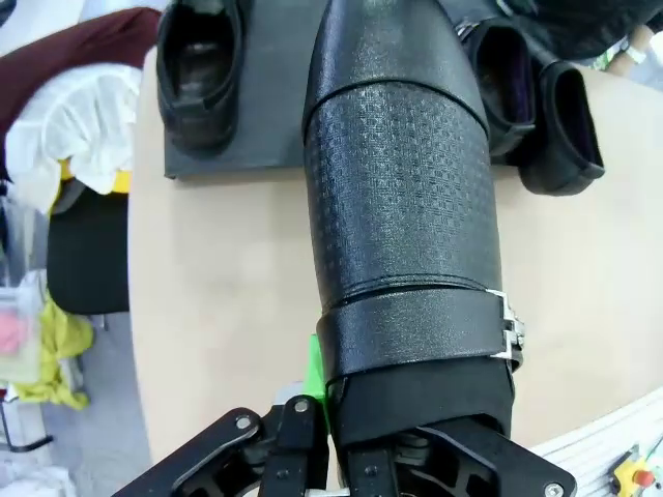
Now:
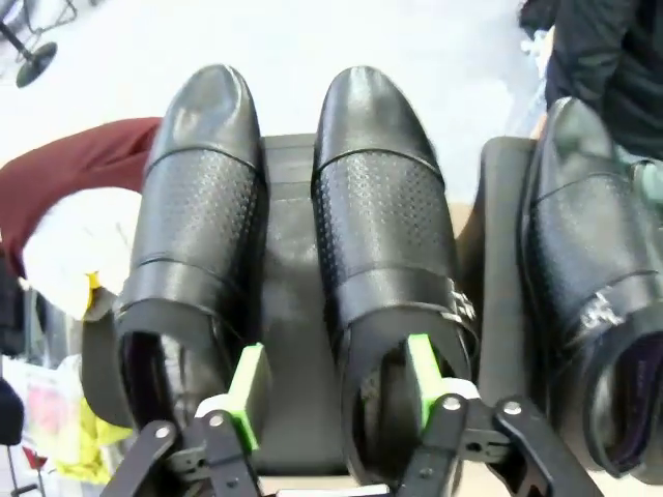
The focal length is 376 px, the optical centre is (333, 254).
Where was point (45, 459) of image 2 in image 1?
[6, 389]
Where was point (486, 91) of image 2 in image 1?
hidden
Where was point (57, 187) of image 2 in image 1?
[49, 67]
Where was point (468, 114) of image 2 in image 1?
hidden
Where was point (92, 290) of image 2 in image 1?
[62, 182]
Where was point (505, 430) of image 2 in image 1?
on the gripper
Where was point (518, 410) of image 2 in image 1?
on the gripper
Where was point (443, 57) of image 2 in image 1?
out of view
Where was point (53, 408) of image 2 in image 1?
[13, 327]
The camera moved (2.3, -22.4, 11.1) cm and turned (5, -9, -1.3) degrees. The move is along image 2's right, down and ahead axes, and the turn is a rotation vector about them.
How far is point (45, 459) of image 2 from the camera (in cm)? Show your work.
In image 1: (6, 389)
Lens distortion: too large to triangulate
Depth ≈ 98.6 cm
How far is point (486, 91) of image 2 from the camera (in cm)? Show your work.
In image 1: hidden, so can't triangulate
Depth ≈ 135.6 cm
